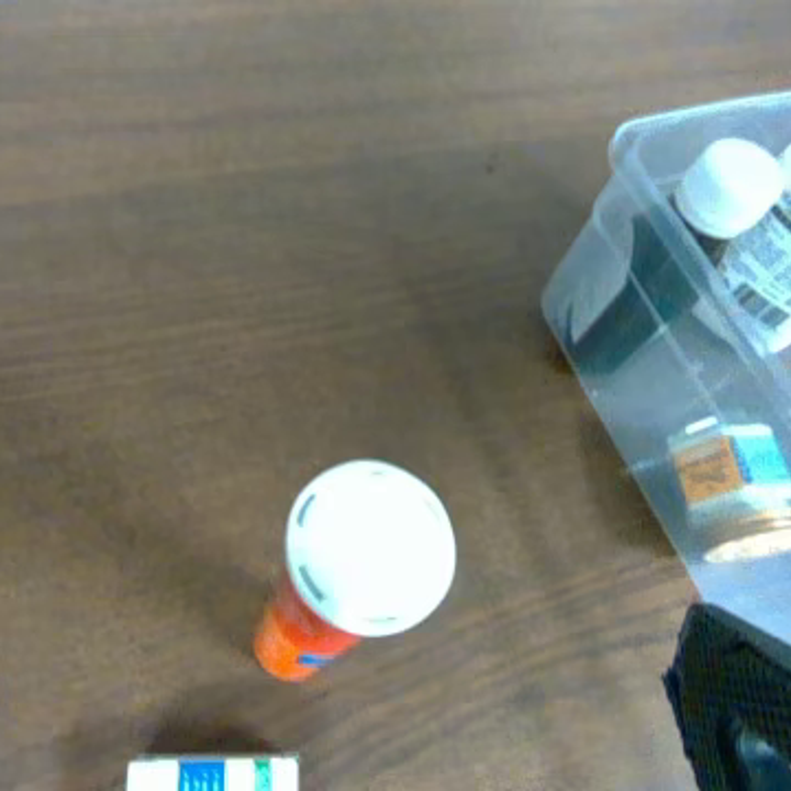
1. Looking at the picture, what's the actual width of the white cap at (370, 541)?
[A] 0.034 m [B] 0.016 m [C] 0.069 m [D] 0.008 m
A
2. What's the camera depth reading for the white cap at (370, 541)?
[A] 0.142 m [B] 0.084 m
A
